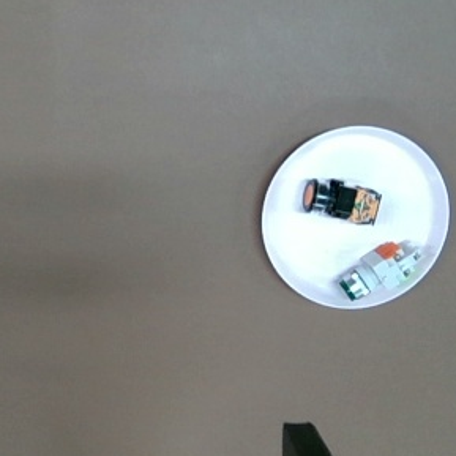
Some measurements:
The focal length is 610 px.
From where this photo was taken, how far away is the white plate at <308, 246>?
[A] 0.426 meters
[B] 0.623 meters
B
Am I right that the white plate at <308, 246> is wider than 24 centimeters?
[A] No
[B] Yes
A
